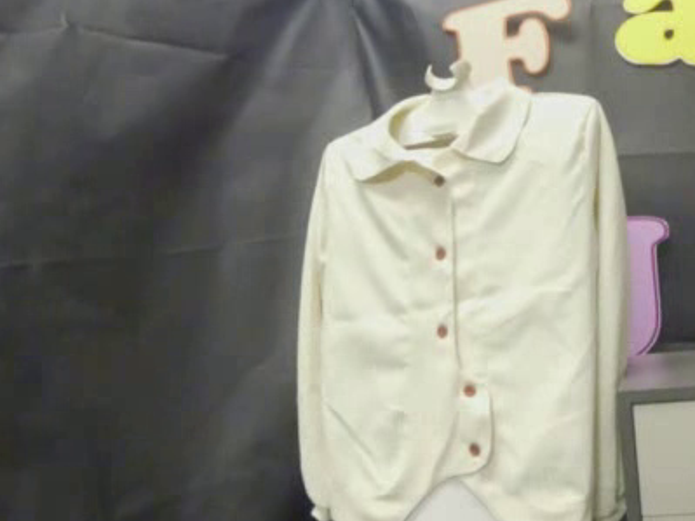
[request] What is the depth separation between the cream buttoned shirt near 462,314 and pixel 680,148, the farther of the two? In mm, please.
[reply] 206 mm
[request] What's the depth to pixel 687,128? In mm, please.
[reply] 838 mm
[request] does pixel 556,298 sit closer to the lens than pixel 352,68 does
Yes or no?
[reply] yes
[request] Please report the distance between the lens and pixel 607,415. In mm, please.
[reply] 531 mm
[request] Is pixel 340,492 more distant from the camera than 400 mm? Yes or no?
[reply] yes
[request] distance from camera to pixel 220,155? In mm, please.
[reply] 960 mm
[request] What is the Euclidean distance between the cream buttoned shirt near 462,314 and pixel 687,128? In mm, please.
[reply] 588 mm
